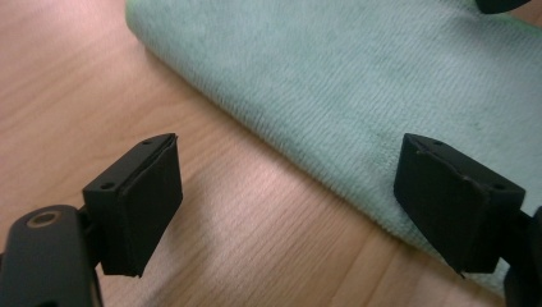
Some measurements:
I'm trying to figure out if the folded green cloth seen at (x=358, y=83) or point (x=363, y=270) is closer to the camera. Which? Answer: Point (x=363, y=270).
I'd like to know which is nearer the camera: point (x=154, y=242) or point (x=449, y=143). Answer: Point (x=154, y=242).
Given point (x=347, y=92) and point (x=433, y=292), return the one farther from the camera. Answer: Point (x=347, y=92).
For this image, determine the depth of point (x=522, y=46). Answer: 5 inches.
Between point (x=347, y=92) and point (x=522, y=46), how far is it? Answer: 4 inches.
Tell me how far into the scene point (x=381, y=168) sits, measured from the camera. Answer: 4 inches.
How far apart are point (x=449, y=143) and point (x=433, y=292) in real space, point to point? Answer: 2 inches.
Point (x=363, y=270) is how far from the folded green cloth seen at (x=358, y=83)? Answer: 3 inches.
